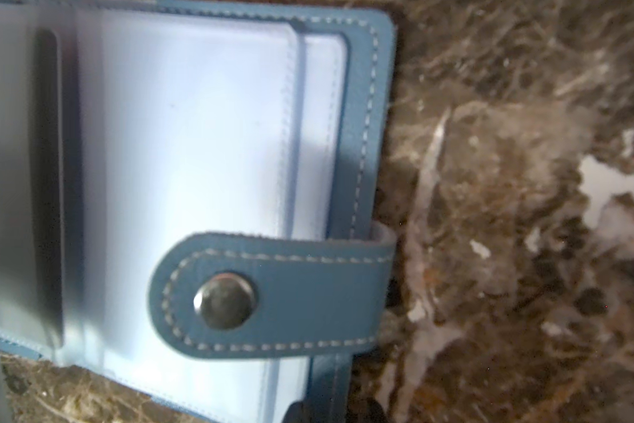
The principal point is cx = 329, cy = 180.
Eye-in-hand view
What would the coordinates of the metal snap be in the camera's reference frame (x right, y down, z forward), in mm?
(-18, 15, 64)
